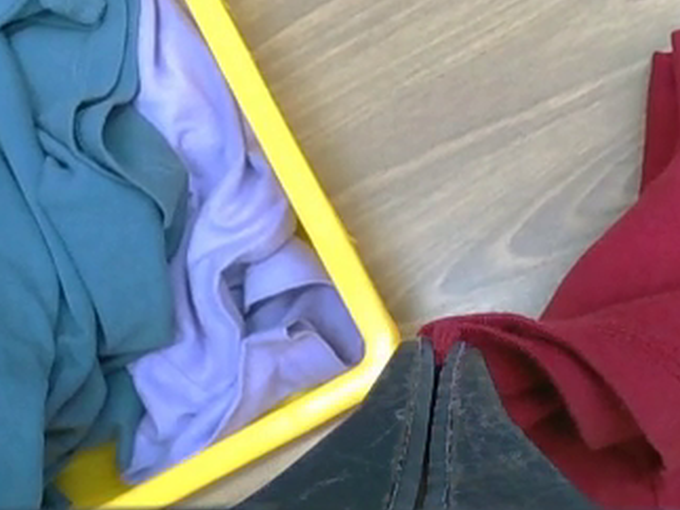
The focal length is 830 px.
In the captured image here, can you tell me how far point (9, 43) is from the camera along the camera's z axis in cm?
37.5

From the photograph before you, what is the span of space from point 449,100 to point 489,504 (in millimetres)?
314

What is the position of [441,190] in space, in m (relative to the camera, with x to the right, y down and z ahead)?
(0.046, -0.029, 0.369)

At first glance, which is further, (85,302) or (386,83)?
(386,83)

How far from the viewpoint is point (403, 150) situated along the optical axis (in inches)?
14.77

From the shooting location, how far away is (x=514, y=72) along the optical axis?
36.8cm

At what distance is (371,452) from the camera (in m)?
0.094

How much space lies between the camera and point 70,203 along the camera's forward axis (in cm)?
33.2

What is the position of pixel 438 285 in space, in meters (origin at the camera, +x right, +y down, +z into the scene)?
(0.044, 0.014, 0.365)

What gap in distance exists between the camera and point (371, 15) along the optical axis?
1.265ft

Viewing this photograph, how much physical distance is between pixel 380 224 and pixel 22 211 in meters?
0.143

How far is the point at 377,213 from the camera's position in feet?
1.228

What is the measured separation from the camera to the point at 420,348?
0.451ft

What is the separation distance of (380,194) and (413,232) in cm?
2.3

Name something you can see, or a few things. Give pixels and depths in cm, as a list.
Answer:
- lavender-purple t-shirt (217, 279): 34.4 cm

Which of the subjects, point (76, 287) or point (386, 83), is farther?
point (386, 83)

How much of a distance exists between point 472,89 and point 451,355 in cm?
25.7

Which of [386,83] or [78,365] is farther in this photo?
[386,83]
